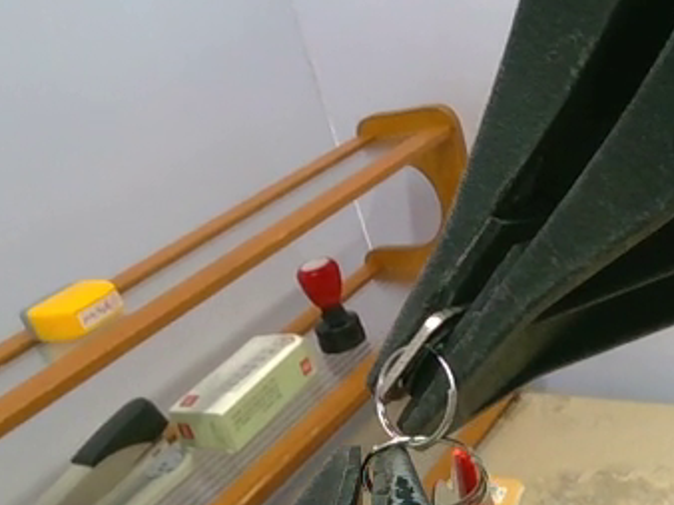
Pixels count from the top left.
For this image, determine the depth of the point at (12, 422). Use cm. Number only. 38.4
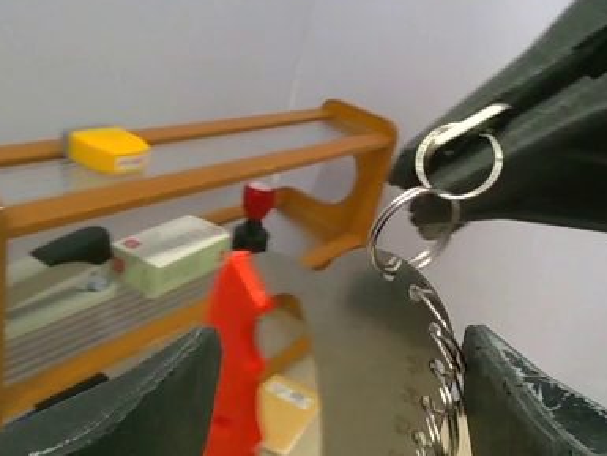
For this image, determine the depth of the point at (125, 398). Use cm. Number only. 10.0
